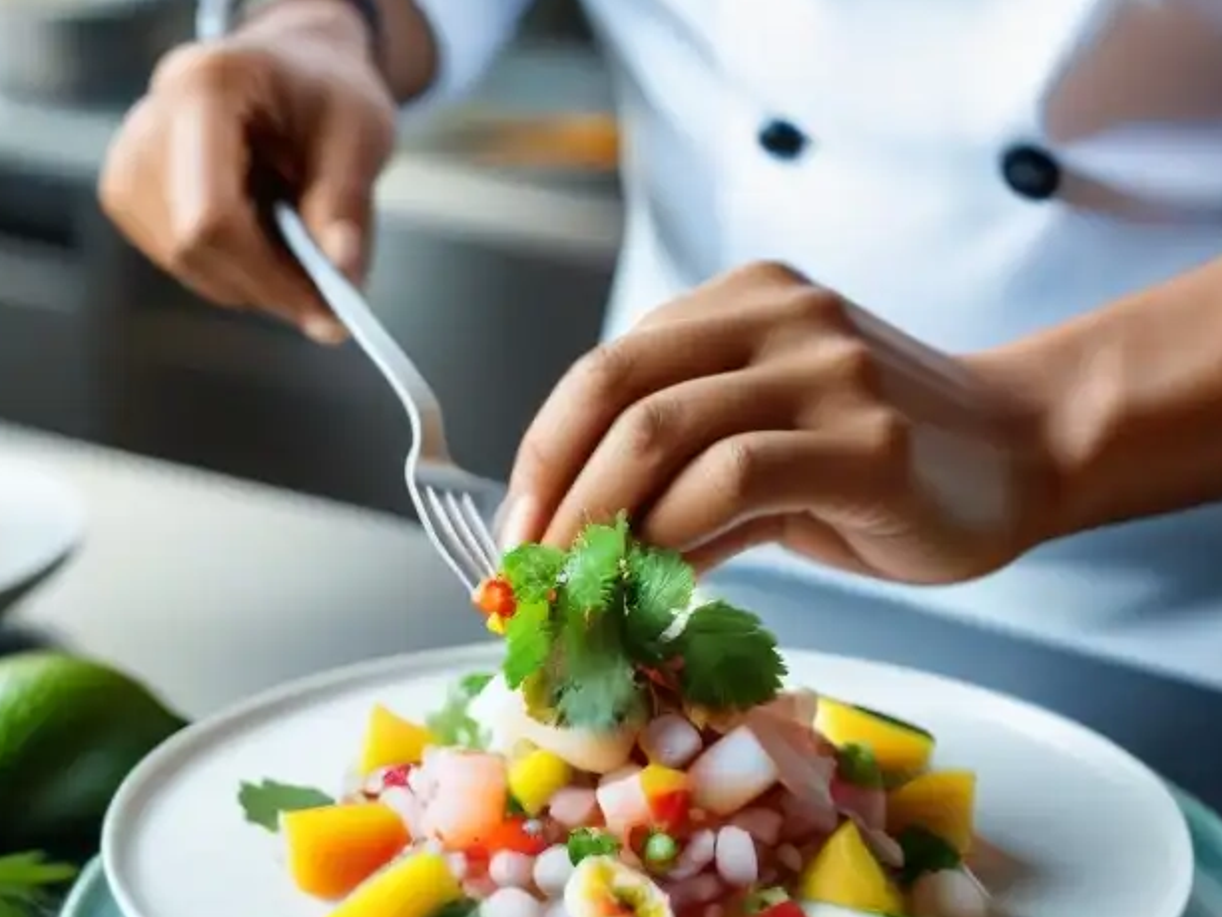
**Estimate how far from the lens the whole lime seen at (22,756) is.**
40.8 inches

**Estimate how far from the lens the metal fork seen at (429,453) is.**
42.8 inches

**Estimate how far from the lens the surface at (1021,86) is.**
48.1 inches

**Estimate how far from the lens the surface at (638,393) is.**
39.6 inches

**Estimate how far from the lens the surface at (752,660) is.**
37.7 inches

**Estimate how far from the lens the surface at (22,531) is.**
48.6 inches

